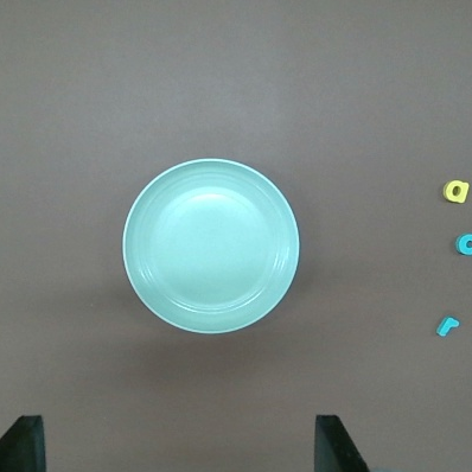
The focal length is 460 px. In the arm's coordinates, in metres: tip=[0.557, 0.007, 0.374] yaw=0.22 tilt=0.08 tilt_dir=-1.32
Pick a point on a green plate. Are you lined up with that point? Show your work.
Green plate: at (210, 240)
Going straight down, the gripper lands at: (200, 252)
Gap right in the picture ≈ 0.012 m
Gap up in the picture ≈ 0.014 m
Picture right, in the arm's axes = (cos(yaw), sin(yaw)) = (cos(0.22), sin(0.22)) = (0.976, 0.218)
Picture up, in the arm's axes = (-sin(yaw), cos(yaw)) = (-0.218, 0.976)
Move = gap right · picture right + gap up · picture up = 0.012 · (0.976, 0.218) + 0.014 · (-0.218, 0.976) = (0.009, 0.016) m
Target = tip + move = (0.557, 0.007) + (0.009, 0.016) = (0.566, 0.023) m
Length of the move = √(0.009² + 0.016²) = 0.018 m
Lined up (within 0.02 m)? 0.018 < 0.02, so yes
